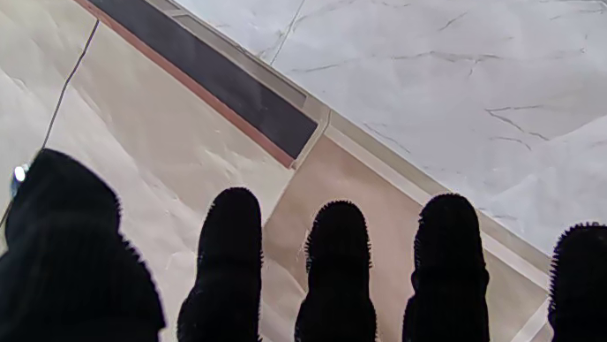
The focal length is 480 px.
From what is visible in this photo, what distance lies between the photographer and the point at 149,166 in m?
0.74

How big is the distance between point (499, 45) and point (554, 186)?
0.17m

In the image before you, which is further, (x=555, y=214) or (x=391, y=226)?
(x=391, y=226)

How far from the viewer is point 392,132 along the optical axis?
58.1 centimetres

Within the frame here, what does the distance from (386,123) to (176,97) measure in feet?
1.05

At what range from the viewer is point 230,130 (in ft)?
2.22

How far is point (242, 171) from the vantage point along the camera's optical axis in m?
0.67

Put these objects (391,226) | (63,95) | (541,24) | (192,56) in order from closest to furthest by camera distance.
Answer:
(541,24), (391,226), (192,56), (63,95)

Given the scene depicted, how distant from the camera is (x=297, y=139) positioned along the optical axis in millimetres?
632

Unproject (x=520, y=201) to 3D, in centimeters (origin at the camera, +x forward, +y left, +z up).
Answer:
(52.0, -23.8, -3.3)

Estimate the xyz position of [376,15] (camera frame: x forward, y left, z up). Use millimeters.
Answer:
(582, -90, 190)

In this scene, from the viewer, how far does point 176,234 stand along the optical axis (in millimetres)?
723

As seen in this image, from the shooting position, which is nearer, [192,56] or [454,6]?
[454,6]

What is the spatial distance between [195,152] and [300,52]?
0.21 meters

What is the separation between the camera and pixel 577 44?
488mm

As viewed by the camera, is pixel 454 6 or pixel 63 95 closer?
pixel 454 6

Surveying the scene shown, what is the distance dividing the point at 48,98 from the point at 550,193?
2.579 ft

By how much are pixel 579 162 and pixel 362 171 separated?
0.24 metres

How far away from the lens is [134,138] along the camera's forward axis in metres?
0.75

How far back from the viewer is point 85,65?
79.3cm

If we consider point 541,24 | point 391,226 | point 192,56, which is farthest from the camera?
point 192,56

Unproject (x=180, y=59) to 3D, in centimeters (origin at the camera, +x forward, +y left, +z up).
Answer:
(71.1, 18.0, 16.4)

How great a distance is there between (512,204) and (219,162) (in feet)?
1.27
